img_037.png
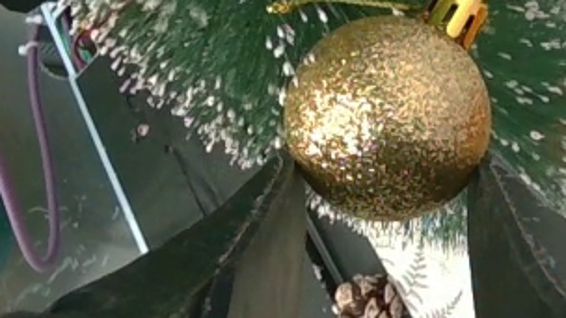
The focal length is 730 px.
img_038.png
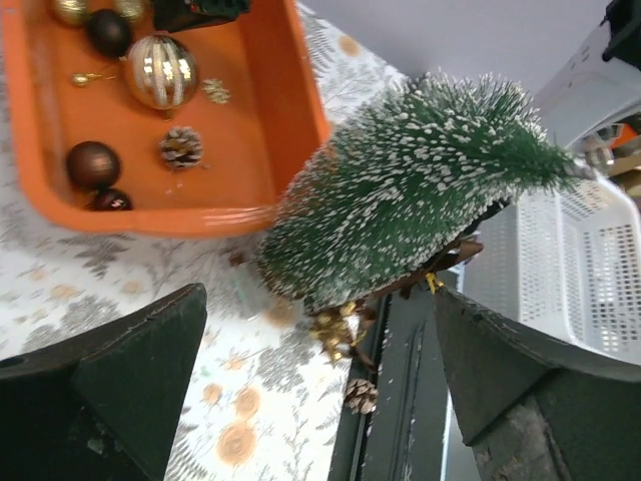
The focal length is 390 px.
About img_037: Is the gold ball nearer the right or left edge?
right
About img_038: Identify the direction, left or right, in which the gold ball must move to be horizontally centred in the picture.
right
